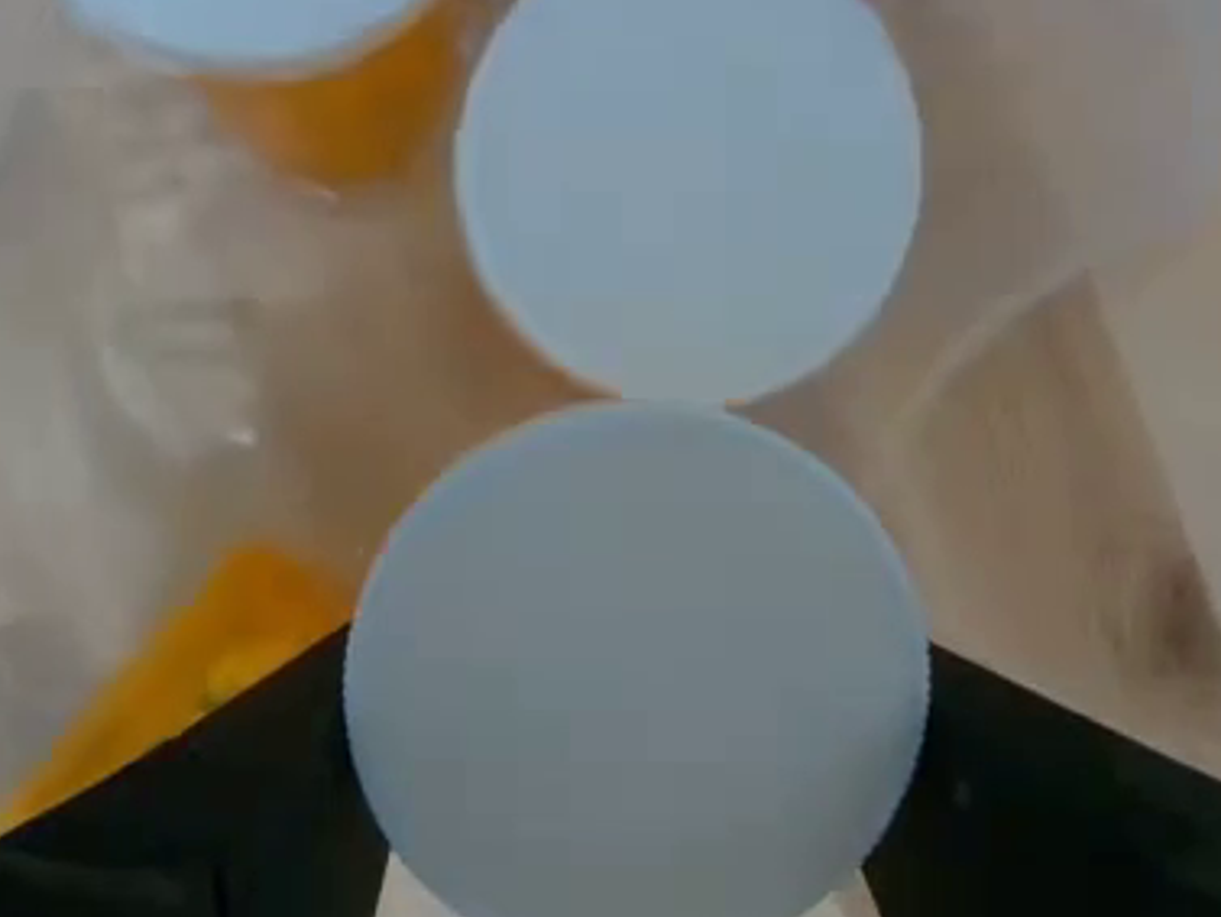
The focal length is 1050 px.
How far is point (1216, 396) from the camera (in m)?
0.18
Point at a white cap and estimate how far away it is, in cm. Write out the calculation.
Position in the image: (688, 150)
Opposite edges: (458, 162), (918, 162)
Size in the image = 918 - 458 = 460 px
Real size: about 4.4 cm
Depth = focal length * real size / size in the image = 1050 * 4.4 / 460 = 10.0 cm
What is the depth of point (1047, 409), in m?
0.18
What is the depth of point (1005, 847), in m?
0.07
